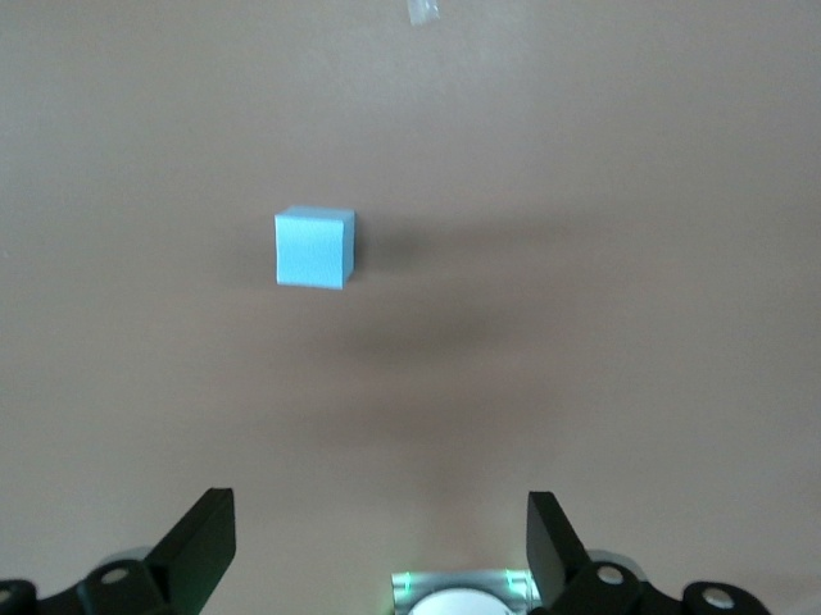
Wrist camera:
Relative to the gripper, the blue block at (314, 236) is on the left.
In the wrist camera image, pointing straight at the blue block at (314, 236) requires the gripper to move up.
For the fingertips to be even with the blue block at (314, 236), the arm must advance two hundred seventy-two millimetres.
